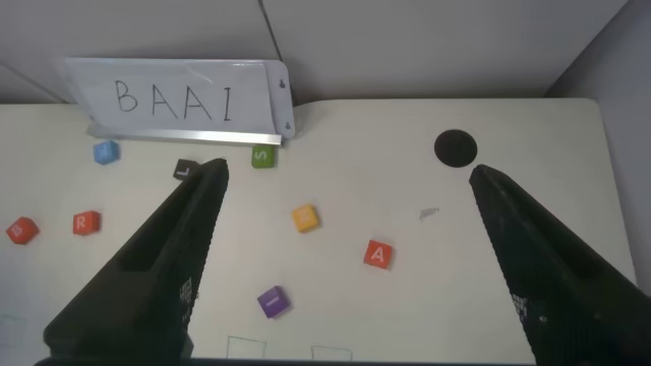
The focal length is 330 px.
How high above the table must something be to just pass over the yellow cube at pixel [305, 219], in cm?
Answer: Its top is 1.7 centimetres up.
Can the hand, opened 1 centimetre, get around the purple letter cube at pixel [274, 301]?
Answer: no
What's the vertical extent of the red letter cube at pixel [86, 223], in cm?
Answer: Its top is 1.7 centimetres up.
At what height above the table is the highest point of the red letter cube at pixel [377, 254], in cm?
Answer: It reaches 1.6 centimetres.
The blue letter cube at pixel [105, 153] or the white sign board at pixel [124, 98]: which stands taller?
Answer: It's the white sign board.
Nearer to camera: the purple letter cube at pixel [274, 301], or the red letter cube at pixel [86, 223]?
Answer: Going with the purple letter cube.
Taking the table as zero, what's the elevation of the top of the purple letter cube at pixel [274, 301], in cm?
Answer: Its top is 1.7 centimetres up.
